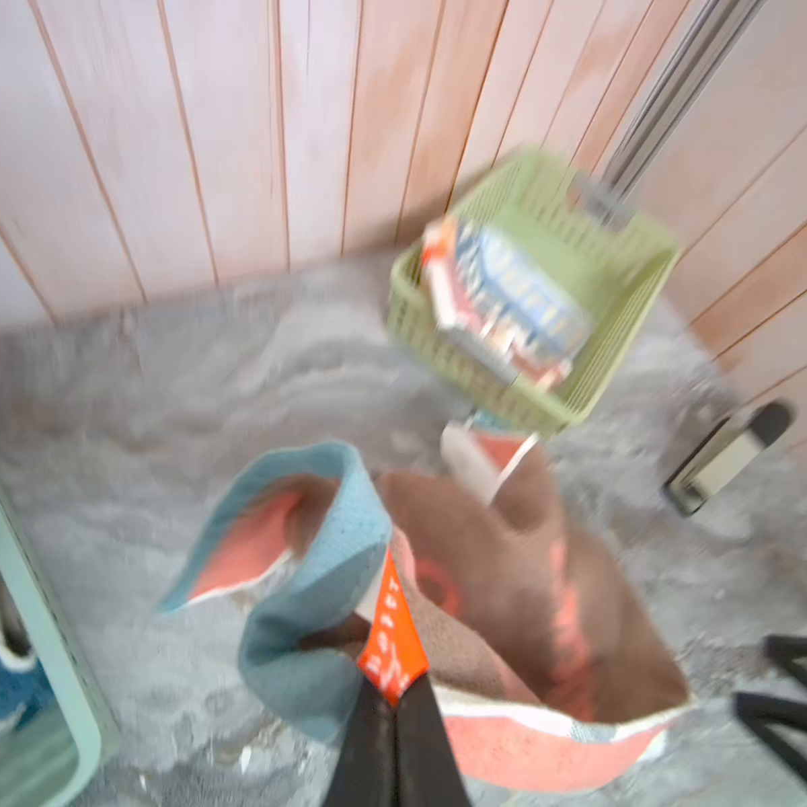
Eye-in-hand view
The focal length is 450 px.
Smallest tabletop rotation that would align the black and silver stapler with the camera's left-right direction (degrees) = 38°
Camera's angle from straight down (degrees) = 31°
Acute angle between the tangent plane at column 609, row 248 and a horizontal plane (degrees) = 84°
